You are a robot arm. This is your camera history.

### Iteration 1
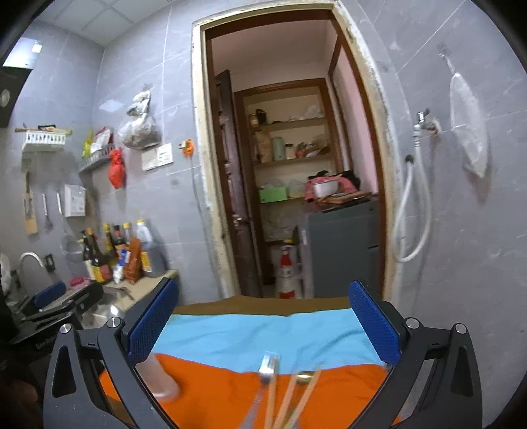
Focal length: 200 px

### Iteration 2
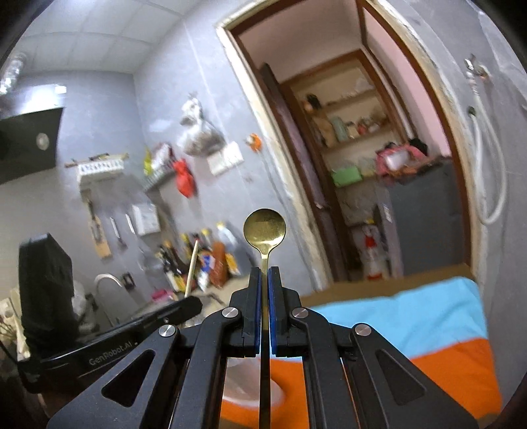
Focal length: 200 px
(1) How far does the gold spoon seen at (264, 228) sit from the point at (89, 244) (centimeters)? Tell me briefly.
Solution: Somewhere around 97.8 cm.
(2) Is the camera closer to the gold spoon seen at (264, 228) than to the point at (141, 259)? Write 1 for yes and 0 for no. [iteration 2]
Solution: 1
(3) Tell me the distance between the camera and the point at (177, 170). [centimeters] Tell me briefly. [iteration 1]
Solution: I'd say 75.8 cm.
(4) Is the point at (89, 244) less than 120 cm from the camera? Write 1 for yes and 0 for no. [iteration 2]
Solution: 1
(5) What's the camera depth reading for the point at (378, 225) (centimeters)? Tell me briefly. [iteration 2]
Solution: The depth is 148.2 cm.
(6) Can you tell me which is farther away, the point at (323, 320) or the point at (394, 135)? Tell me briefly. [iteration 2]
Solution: The point at (394, 135) is the farther one.
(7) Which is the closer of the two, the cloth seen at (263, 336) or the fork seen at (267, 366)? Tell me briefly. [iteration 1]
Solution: The fork is nearer.
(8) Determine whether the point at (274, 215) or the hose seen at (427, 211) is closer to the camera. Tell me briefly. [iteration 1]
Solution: The hose seen at (427, 211), by the look of it.
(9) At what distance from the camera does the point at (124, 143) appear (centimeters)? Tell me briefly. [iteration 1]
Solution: Estimated at 67.7 cm.
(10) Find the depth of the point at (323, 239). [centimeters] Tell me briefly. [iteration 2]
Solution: The camera is 83.3 cm from the point at (323, 239).
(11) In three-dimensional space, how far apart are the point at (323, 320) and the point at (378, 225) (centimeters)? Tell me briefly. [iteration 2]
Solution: 169.6 cm
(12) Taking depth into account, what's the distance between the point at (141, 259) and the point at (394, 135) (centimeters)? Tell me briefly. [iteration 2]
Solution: 224.3 cm or so.
